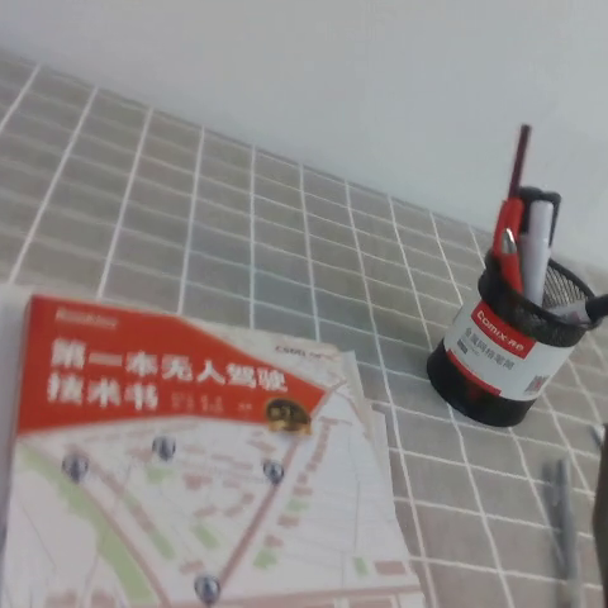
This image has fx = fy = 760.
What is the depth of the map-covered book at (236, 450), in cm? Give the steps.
Real size ≈ 17.4 cm
Opposite edges: (9, 450), (375, 450)
Size in the image = 375 − 9 = 366 px
Distance from the camera = focal length × real size / size in the image = 760 × 17.4 / 366 = 36.1 cm
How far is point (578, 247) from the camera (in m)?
0.863
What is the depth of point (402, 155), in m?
0.772
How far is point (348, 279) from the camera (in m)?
0.616
